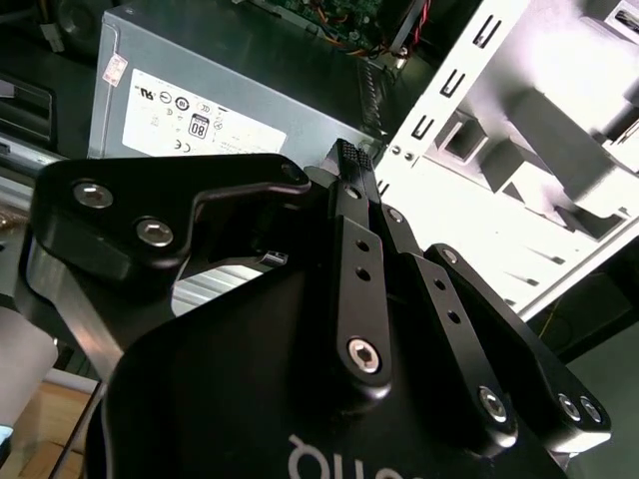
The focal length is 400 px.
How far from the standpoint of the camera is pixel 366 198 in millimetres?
135

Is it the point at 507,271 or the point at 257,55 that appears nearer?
the point at 257,55

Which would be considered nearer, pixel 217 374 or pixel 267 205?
pixel 217 374

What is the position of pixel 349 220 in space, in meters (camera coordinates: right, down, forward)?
(0.009, -0.005, 0.107)

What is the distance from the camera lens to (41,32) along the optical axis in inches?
12.00

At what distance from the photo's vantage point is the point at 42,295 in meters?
0.084

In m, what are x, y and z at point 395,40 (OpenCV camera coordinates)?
(0.034, -0.085, 0.169)

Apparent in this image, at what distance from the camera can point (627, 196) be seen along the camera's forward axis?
0.743ft

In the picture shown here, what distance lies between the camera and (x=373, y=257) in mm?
99

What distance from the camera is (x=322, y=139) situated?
0.657 feet

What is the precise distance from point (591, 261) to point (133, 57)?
491mm

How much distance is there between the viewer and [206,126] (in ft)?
0.654

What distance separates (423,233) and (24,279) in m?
0.392

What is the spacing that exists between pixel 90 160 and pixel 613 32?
36.7 cm

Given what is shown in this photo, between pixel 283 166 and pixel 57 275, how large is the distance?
6.5 centimetres

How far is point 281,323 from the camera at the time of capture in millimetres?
77

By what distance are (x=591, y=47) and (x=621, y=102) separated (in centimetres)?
6.0

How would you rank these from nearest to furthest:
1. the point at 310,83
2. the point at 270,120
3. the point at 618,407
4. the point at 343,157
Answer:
the point at 343,157 → the point at 270,120 → the point at 310,83 → the point at 618,407

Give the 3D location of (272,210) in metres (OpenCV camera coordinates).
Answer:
(-0.013, -0.008, 0.113)

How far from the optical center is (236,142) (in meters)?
0.204

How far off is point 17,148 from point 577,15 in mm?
379

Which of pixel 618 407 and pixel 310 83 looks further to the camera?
pixel 618 407

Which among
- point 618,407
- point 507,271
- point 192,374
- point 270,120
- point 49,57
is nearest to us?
point 192,374
